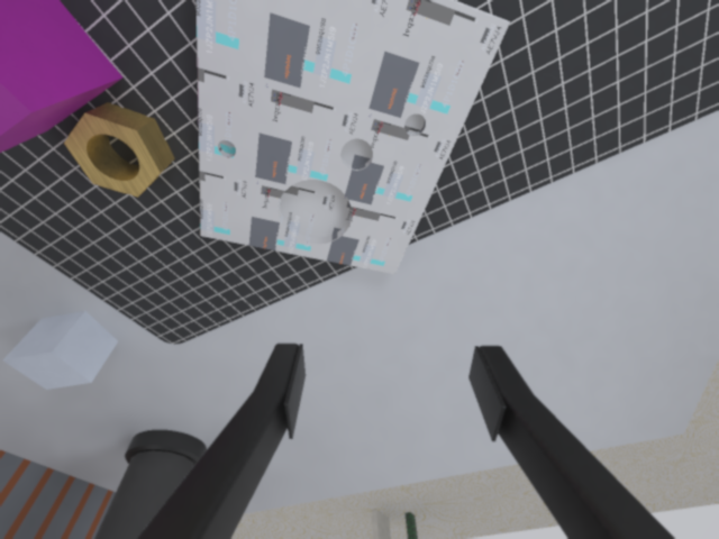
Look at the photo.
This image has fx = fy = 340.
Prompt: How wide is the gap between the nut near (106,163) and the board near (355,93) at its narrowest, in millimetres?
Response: 16

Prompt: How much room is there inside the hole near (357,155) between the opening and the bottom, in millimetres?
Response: 6

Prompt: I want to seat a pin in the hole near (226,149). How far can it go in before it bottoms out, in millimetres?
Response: 5

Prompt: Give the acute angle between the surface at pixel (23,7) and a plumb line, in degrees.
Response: 0

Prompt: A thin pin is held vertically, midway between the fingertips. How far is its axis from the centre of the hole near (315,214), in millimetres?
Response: 35

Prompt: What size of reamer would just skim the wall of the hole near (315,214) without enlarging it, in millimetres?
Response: 46

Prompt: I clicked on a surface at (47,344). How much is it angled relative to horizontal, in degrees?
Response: 90

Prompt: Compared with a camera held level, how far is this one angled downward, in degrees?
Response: 50

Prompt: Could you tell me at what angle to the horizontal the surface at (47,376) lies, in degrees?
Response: 0

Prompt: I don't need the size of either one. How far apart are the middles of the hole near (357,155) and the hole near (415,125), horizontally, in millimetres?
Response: 35

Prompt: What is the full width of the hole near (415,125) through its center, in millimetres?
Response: 11

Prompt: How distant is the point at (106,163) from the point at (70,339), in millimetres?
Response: 158

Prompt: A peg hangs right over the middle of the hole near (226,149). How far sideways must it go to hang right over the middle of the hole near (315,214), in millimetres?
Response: 61

